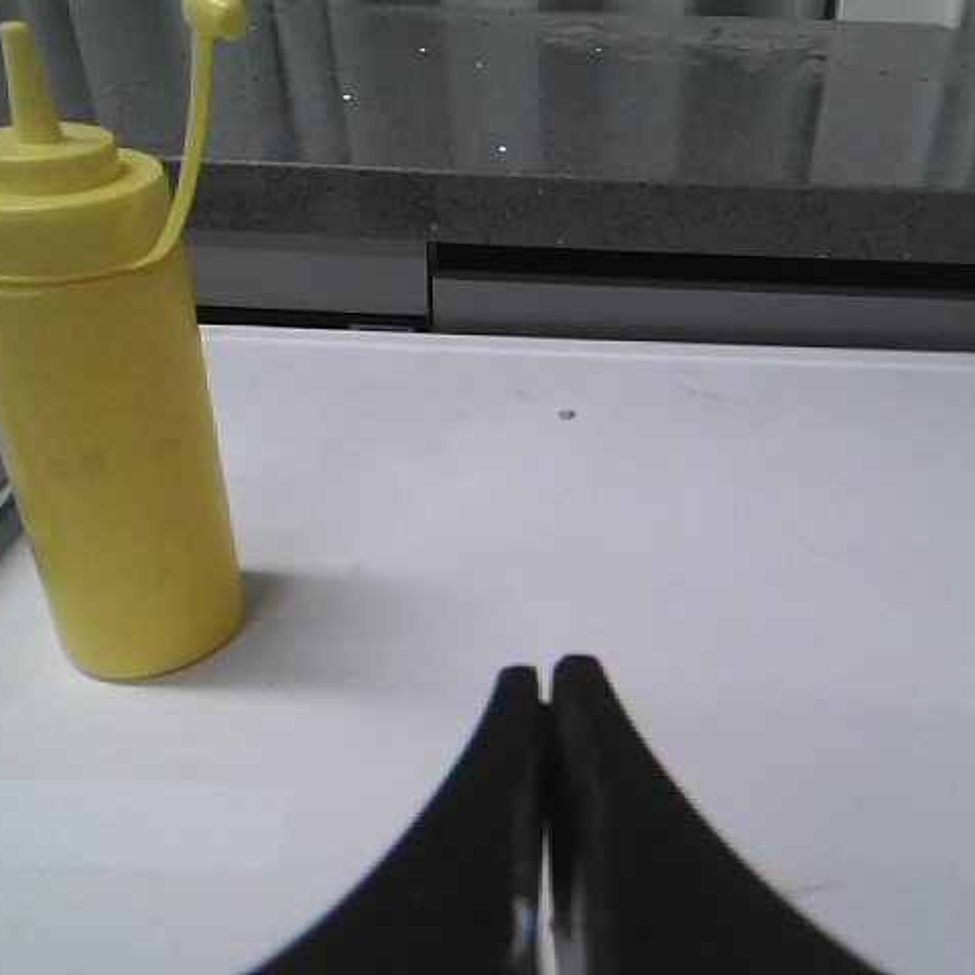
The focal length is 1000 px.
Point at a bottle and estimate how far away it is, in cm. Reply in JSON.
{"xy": [59, 224], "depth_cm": 25.6}
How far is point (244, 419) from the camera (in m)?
0.49
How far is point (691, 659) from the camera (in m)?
0.35
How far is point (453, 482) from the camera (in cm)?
44.8
